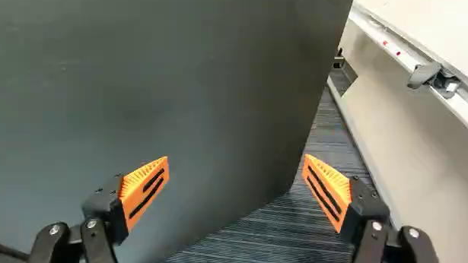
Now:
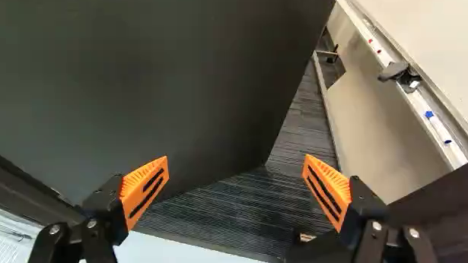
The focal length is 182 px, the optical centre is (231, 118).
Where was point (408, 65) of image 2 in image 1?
[440, 67]
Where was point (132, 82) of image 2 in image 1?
[130, 141]
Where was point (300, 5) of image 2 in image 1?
[312, 23]
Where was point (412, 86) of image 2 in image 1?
[449, 89]
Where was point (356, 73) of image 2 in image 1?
[372, 78]
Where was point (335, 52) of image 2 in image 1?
[340, 56]
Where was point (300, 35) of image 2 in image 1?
[315, 54]
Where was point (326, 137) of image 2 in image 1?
[352, 151]
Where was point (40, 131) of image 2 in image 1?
[33, 211]
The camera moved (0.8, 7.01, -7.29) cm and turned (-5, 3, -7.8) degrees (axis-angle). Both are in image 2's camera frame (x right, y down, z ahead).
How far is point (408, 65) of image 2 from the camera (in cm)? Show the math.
Match in image 1: (440, 67)
Lens distortion: too large to triangulate
Estimated depth ~ 65.2 cm
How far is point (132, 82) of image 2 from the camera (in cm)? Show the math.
Match in image 1: (130, 141)
Lens distortion: small
With the camera's turn undone = (130, 141) rotated by (5, -3, 7.8) degrees = (116, 111)
Shift in y = 111 - 82 = 29 px
Pixels from centre = 111 - 118 = -7 px
Depth = (focal length * move down - pixels from centre * move ahead) / shift = (182 * 7.01 - (-7) * (-7.29)) / 29 = (1275.82 - 51.03) / 29 = 1224.79 / 29 = 42.2 cm
